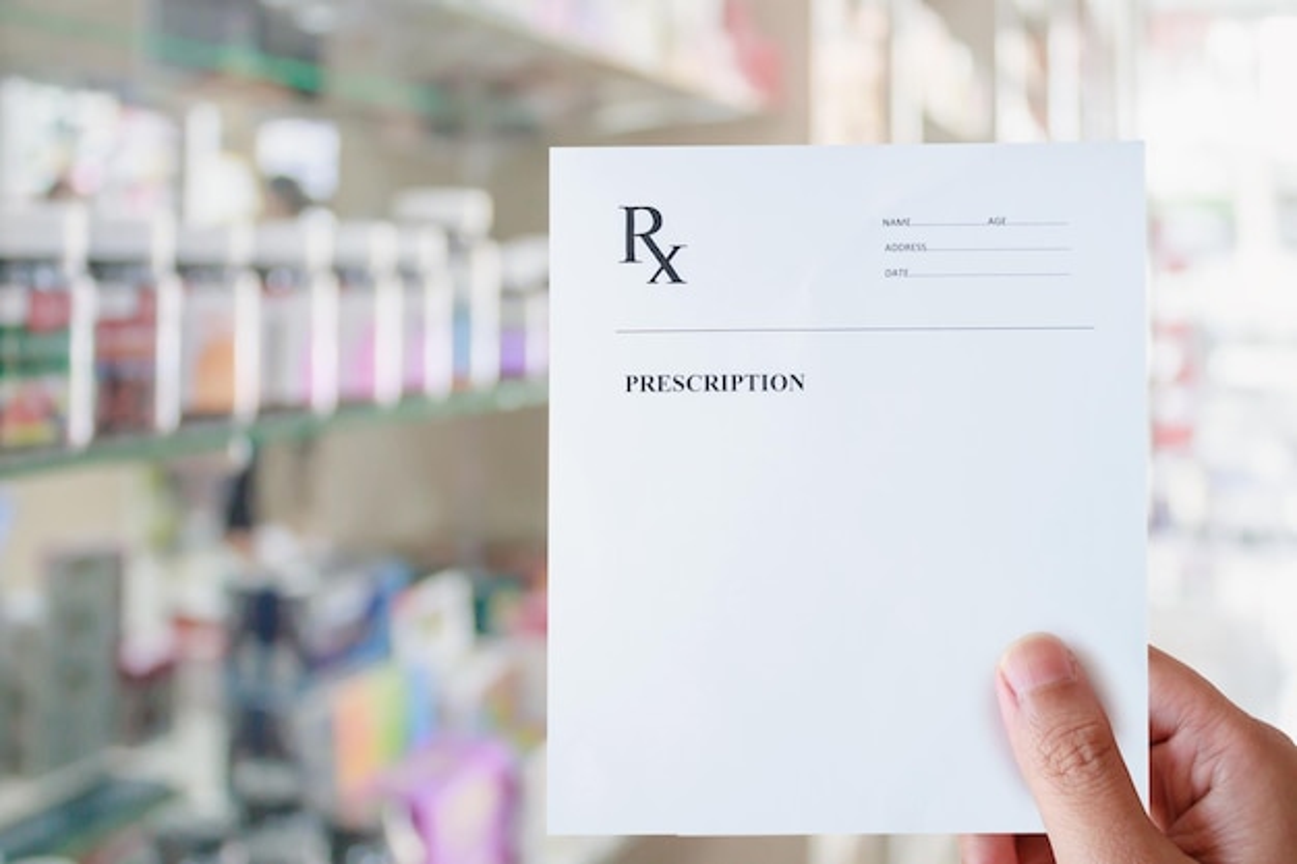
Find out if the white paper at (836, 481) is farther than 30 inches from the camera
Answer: no
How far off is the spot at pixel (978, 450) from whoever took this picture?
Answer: 41.9 centimetres
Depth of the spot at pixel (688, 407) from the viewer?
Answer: 41.8 centimetres
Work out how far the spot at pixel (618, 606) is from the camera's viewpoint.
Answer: 41.8 centimetres
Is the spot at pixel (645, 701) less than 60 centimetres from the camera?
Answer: yes
